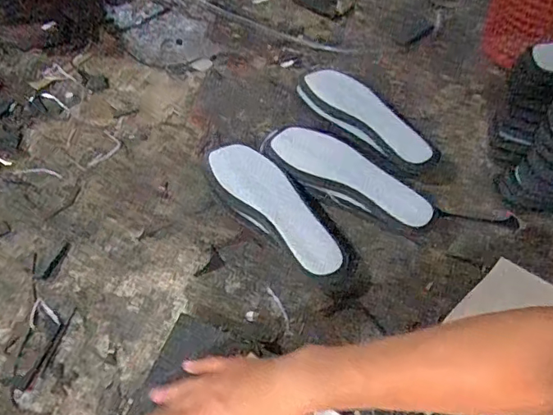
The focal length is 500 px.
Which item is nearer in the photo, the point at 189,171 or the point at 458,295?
the point at 458,295

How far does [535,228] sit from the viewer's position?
672mm

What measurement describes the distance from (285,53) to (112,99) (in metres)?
0.307

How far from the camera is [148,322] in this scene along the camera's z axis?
56.6 cm

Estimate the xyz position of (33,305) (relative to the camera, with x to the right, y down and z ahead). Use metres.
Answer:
(-0.274, 0.110, 0.561)

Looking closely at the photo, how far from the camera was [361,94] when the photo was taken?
2.458ft

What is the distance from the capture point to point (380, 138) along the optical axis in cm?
72.0

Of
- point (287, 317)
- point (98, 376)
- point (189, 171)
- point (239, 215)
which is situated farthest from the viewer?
point (189, 171)

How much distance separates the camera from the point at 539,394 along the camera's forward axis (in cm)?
35.6

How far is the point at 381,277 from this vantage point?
0.614m

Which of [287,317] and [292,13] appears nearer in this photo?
[287,317]

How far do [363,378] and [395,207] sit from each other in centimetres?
32.1

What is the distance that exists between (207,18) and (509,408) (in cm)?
79.7

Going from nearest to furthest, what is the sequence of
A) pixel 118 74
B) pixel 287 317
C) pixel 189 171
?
pixel 287 317 → pixel 189 171 → pixel 118 74

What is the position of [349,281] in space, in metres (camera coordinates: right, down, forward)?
(0.089, 0.090, 0.604)

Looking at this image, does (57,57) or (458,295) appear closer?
(458,295)

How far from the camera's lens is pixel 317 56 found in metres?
0.872

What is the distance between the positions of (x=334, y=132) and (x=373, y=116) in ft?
0.204

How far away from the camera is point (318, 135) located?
713 mm

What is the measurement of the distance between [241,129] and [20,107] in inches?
13.13

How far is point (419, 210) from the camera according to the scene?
0.651m

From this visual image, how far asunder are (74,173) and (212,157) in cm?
19.6

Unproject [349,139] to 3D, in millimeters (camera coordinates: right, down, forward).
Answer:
(107, -100, 730)
